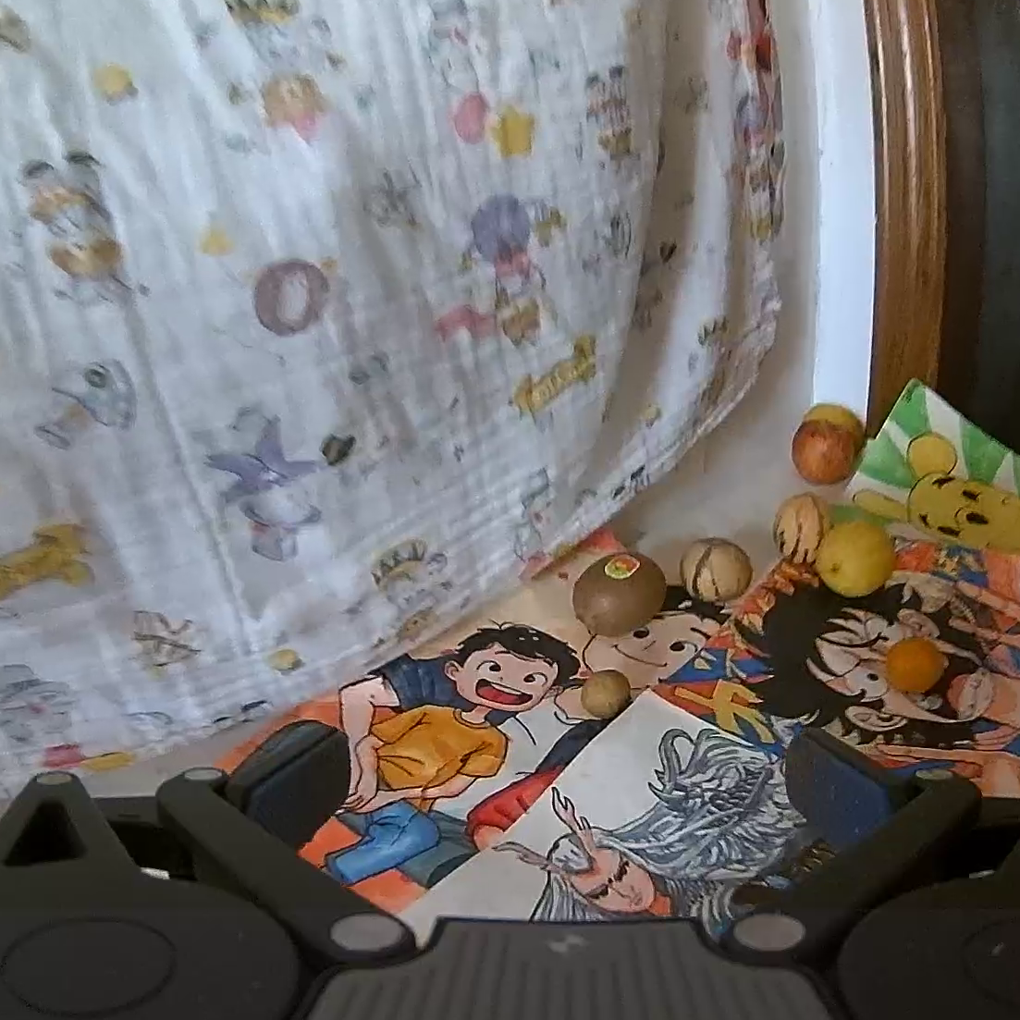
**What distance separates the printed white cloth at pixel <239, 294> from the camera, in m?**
In this image, the depth of the printed white cloth at pixel <239, 294> is roughly 0.255 m.

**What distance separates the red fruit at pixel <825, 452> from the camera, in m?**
In this image, the depth of the red fruit at pixel <825, 452> is roughly 0.616 m.

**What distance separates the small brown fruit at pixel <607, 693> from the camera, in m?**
In this image, the depth of the small brown fruit at pixel <607, 693> is roughly 0.374 m.

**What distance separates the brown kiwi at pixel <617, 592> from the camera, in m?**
In this image, the depth of the brown kiwi at pixel <617, 592> is roughly 0.429 m.

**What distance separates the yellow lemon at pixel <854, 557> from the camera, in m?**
In this image, the depth of the yellow lemon at pixel <854, 557> is roughly 0.451 m.

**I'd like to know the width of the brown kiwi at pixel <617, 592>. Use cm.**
The physical width of the brown kiwi at pixel <617, 592> comes out to 6.3 cm.

